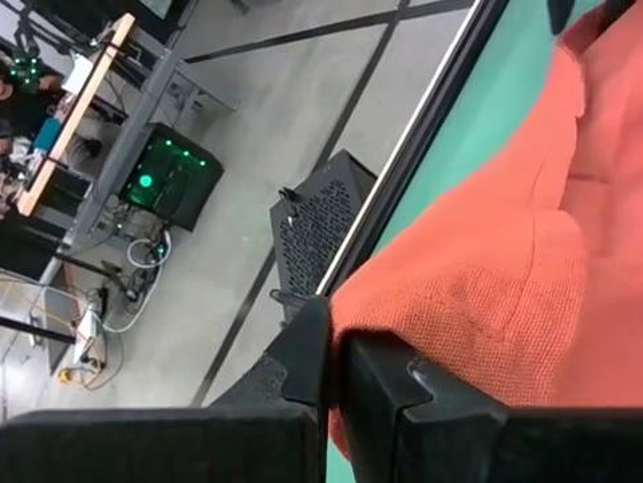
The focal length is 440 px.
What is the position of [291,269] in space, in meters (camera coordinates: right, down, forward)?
(-0.068, 0.060, 0.948)

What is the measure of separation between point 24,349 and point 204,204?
8.879 feet

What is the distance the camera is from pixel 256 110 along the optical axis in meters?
2.566

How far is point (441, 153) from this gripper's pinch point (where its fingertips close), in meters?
0.357

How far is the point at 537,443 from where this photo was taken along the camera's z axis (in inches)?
1.46

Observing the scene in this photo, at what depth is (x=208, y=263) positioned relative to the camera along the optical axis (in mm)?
2310

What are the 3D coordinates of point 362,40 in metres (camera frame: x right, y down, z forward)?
(0.190, -0.954, 2.086)

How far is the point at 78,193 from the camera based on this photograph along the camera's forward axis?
7.806ft

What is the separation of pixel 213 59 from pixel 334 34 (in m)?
1.484

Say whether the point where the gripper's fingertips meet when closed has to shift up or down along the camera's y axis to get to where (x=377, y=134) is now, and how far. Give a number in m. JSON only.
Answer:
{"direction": "up", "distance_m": 0.449}

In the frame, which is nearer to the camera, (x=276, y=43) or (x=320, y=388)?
(x=320, y=388)

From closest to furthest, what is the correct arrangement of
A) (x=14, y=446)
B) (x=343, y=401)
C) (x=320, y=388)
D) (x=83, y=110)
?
(x=14, y=446)
(x=320, y=388)
(x=343, y=401)
(x=83, y=110)

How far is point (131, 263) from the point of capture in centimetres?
270.7

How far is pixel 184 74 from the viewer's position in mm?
2624

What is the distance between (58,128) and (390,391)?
106.21 inches

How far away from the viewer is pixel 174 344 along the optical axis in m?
2.243

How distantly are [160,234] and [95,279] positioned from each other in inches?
26.51

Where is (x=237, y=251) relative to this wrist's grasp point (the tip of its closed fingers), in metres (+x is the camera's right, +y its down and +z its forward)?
(-0.427, 0.031, 2.051)

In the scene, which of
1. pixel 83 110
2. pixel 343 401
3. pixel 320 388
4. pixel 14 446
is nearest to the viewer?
pixel 14 446

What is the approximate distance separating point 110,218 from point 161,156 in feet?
1.753

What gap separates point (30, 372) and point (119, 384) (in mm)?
1703

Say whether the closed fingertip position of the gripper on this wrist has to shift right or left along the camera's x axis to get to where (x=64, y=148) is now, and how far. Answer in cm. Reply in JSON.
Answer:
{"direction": "left", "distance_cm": 138.1}

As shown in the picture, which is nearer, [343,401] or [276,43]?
[343,401]

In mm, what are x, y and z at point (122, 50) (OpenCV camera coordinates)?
(-1108, -1062, 2326)

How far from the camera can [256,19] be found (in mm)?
3128

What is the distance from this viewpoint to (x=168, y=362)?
2.217 m
